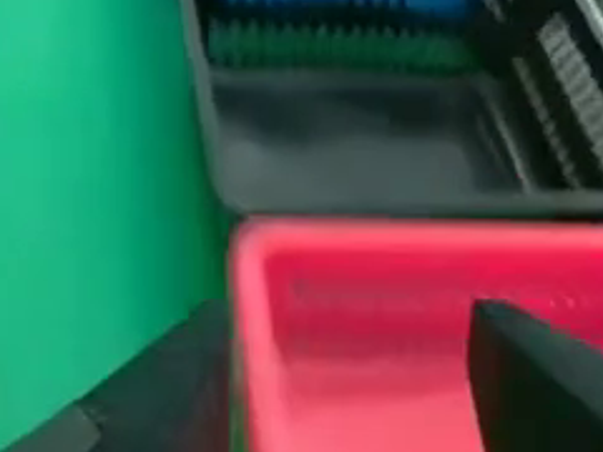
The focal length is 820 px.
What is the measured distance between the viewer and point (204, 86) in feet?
0.75

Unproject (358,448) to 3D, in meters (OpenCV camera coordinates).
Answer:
(0.015, 0.061, 0.227)

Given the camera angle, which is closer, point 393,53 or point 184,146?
point 184,146

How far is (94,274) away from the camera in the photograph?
24.6 centimetres

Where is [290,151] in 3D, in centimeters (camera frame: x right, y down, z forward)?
(-0.4, -2.6, 29.0)

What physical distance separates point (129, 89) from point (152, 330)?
0.10 meters

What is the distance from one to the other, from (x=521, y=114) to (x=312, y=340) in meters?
0.14

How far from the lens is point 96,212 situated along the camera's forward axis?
0.26 metres

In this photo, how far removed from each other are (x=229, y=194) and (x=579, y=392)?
0.456 feet

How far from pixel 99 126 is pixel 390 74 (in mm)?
117

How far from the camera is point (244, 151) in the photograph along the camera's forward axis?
0.28m

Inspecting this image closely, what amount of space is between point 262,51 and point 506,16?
9.5 cm

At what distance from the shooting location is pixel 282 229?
19.3 centimetres

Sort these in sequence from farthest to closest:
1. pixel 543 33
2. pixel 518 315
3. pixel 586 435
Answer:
pixel 543 33 > pixel 518 315 > pixel 586 435

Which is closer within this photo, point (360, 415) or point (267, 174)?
point (360, 415)

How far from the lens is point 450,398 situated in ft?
0.79

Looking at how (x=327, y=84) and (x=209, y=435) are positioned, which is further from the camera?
(x=327, y=84)

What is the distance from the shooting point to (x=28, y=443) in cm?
6.7

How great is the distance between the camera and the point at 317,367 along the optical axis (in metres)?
0.23

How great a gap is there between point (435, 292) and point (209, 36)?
12.8 cm

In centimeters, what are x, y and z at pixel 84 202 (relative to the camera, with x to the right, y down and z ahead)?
(-7.0, -0.8, 25.9)

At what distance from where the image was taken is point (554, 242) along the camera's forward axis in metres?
0.22

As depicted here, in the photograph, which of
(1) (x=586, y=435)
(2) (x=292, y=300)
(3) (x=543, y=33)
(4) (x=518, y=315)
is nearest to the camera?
(1) (x=586, y=435)
